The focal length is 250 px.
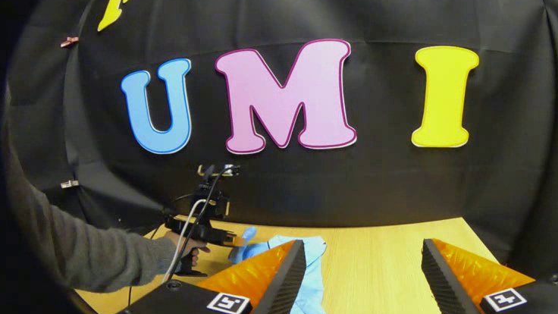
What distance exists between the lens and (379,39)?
46.2cm

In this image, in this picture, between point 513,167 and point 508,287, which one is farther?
point 513,167

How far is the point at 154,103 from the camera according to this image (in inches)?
26.14

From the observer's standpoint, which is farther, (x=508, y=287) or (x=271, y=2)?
(x=271, y=2)

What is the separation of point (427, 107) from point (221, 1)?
25.33 inches

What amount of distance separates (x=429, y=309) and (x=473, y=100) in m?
0.569

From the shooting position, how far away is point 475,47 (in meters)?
0.393

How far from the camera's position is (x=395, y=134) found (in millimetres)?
532

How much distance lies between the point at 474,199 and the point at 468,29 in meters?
0.568

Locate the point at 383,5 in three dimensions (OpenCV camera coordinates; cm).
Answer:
(21.8, -41.2, 43.1)

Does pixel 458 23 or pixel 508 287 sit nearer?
pixel 508 287

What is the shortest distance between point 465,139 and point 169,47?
88.5 centimetres

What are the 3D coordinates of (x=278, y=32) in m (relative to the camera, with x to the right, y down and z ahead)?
(-0.022, -0.335, 0.519)

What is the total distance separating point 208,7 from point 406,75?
0.583 metres

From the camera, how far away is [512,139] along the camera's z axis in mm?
432

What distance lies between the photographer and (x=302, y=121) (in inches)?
22.59

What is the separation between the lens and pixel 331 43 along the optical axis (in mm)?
494

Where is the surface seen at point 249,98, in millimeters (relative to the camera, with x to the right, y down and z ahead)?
(-77, -157, 583)

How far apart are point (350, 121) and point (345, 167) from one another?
5.27 inches

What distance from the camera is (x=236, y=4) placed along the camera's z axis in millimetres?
523

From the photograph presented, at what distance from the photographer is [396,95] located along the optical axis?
1.632 feet
